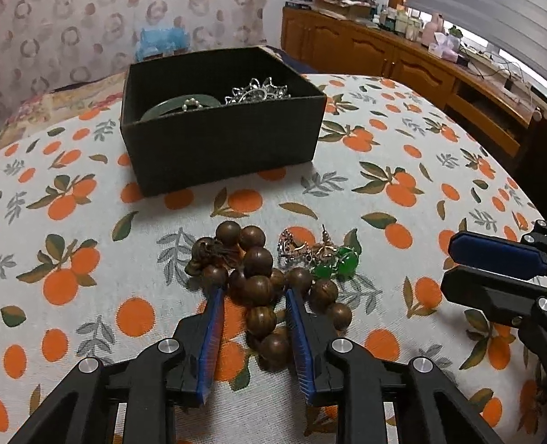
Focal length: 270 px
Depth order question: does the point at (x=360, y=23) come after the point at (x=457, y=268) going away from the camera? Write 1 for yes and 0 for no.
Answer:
1
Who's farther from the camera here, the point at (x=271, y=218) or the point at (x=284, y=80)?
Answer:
point at (x=284, y=80)
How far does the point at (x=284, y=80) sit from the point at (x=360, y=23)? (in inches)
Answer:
63
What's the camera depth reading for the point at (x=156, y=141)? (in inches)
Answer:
5
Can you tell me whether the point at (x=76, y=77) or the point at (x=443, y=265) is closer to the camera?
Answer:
point at (x=443, y=265)
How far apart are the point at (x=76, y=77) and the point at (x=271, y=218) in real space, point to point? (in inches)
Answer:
82
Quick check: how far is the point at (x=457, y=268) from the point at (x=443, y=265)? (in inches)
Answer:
3
